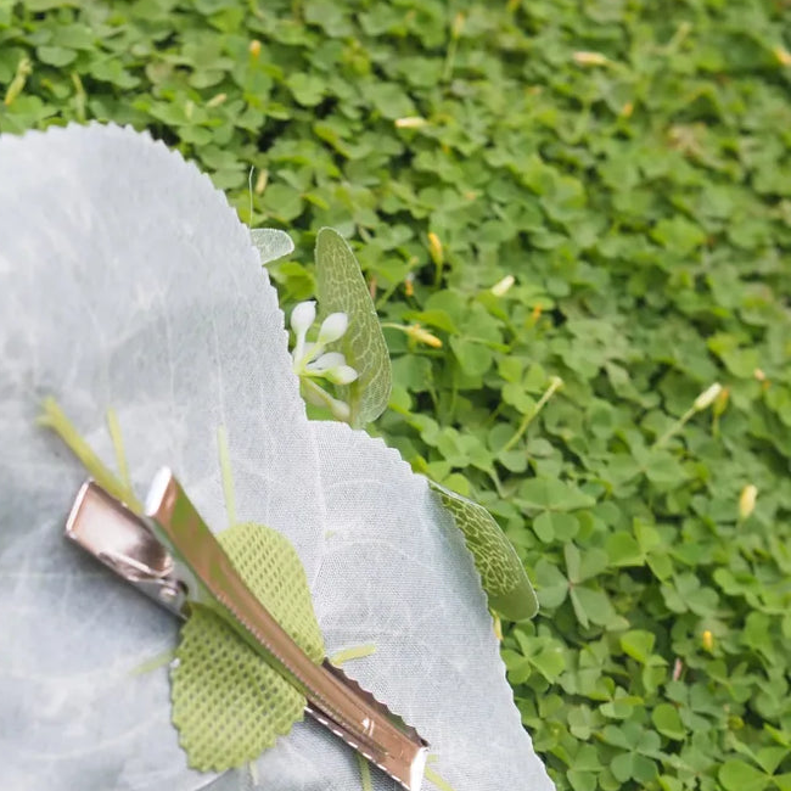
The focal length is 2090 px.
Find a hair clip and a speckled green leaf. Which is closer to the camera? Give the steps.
Hair clip: at (220, 588), depth: about 24.3 cm
Speckled green leaf: at (362, 325), depth: about 29.6 cm
Depths: 24.3 < 29.6
Closer: hair clip
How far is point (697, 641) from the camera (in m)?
0.364
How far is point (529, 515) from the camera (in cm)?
36.4
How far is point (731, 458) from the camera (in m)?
0.399
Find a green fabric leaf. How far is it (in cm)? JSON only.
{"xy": [234, 669], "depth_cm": 24.9}
